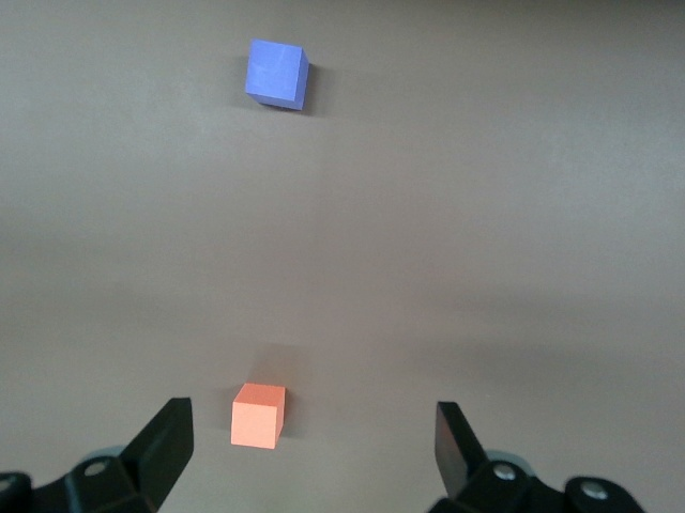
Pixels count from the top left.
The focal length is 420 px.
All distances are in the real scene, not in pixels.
Tell me the distance between the spot at pixel column 641, row 452 and the spot at pixel column 334, row 128. Roughly is fine.
Answer: 644 millimetres
What depth does the camera see the spot at pixel column 334, row 128 at? Roughly is fine.
Answer: 541 millimetres
How far away from the viewer does the spot at pixel column 307, row 406 sit? Roughly is fine.
Answer: 614 millimetres
Check if the spot at pixel column 423, row 52 is closer to camera than the spot at pixel column 641, row 452.
Answer: yes
Let me check the distance from the spot at pixel column 60, row 122 to the spot at pixel column 287, row 165. Roughly is fine.
Answer: 313 millimetres
what depth is the spot at pixel column 60, row 122 at
Roughly is fine.
Answer: 553 millimetres
